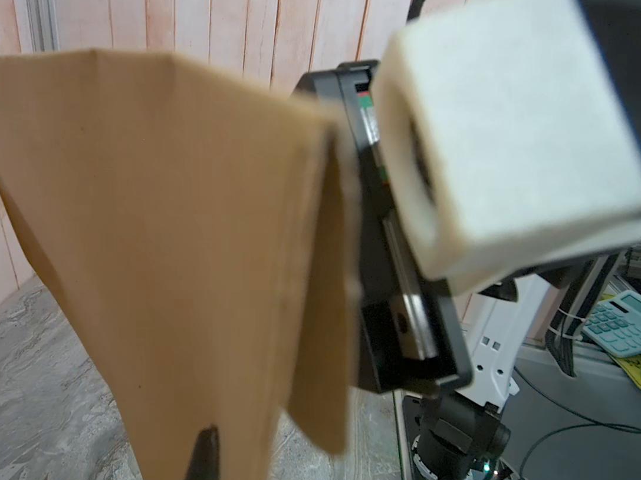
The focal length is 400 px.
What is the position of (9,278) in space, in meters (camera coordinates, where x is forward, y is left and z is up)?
(0.663, 0.610, -0.076)

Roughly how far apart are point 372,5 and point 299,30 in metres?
0.117

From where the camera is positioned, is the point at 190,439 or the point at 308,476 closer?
the point at 190,439

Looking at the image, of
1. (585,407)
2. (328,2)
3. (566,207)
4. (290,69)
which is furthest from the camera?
(585,407)

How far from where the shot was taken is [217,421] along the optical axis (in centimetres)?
9.1

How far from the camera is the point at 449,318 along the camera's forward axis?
4.69 inches

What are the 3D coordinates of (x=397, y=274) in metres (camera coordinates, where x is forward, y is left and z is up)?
(0.115, -0.019, -0.008)

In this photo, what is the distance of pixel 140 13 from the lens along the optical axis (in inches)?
25.26

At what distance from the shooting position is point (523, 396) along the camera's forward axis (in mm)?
753

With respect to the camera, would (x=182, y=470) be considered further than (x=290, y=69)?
No

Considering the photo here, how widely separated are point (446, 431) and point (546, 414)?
278 mm

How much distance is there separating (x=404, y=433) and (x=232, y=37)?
65.1 cm

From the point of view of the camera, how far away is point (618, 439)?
2.373ft

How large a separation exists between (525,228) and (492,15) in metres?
0.024

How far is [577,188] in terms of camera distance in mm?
52

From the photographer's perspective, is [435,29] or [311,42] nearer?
[435,29]

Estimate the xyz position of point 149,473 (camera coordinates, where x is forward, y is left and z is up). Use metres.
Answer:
(0.149, 0.068, -0.087)

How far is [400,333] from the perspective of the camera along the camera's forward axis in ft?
0.409

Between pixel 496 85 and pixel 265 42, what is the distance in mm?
698

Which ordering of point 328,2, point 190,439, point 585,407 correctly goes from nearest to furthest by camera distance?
point 190,439
point 328,2
point 585,407

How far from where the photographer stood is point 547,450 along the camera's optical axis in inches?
26.59

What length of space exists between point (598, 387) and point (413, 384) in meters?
0.816

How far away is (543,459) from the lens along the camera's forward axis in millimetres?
660
